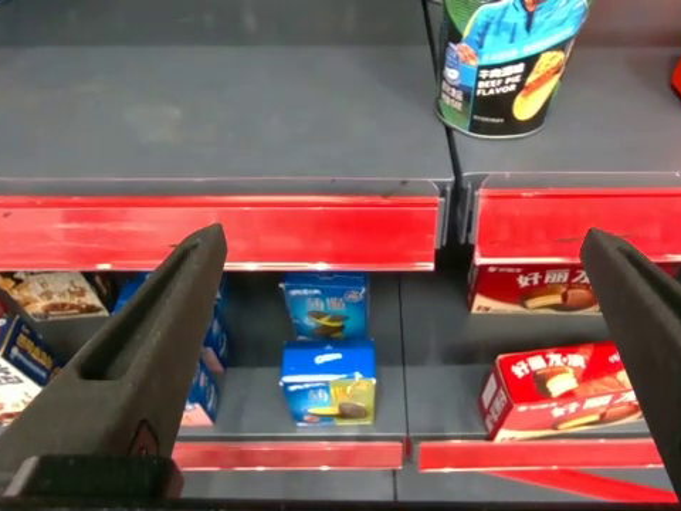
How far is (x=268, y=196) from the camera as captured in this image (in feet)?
0.793

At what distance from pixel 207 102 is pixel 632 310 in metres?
0.264

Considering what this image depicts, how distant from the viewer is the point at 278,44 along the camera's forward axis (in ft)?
1.088

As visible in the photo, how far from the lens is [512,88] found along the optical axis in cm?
22.8

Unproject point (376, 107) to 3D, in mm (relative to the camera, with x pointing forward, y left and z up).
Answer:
(278, -22, 89)

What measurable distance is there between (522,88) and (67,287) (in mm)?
649

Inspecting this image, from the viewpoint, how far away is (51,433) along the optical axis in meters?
0.069

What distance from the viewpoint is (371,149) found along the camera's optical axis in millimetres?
254

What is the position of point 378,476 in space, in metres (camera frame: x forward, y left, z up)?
(0.631, -0.052, -0.302)

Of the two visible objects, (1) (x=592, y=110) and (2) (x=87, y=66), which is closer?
(1) (x=592, y=110)

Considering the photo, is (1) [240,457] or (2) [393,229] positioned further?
(1) [240,457]

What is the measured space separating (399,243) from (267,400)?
0.427 meters

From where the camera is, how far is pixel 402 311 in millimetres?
667

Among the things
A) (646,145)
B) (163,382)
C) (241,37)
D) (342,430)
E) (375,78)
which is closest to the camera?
(163,382)

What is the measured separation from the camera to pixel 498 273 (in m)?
0.599

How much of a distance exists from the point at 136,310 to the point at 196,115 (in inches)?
8.61

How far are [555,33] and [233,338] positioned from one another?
1.840ft

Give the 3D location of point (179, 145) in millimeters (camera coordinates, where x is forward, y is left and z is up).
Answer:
(266, 89, 61)

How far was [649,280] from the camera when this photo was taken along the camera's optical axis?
96 mm

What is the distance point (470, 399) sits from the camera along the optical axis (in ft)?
1.918

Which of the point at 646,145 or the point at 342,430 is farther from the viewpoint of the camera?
the point at 342,430

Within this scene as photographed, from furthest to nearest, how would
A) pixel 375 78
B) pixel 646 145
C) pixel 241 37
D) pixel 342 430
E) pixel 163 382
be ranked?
1. pixel 342 430
2. pixel 241 37
3. pixel 375 78
4. pixel 646 145
5. pixel 163 382

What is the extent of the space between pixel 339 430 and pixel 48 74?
0.465 metres
